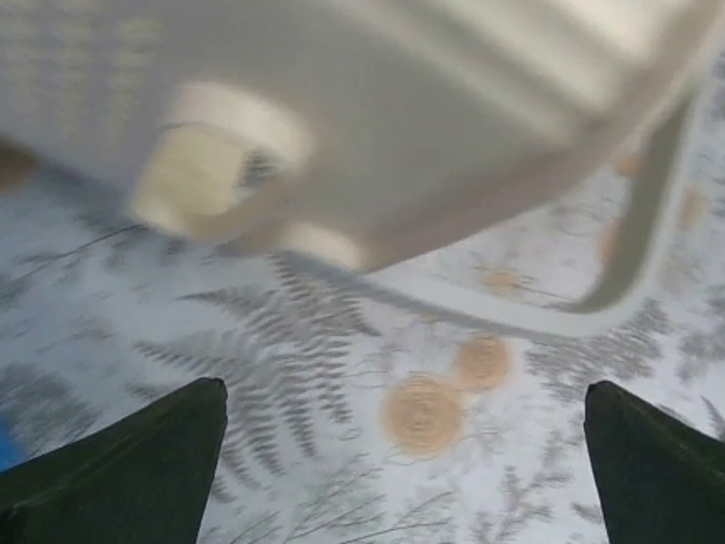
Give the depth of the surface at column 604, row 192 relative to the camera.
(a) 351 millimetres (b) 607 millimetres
(a)
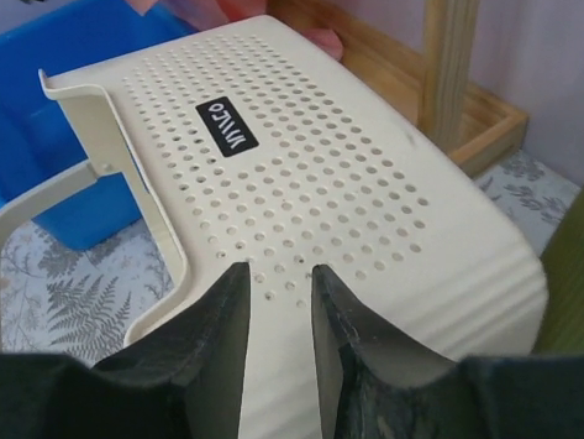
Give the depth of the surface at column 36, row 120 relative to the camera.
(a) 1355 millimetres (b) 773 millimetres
(b)
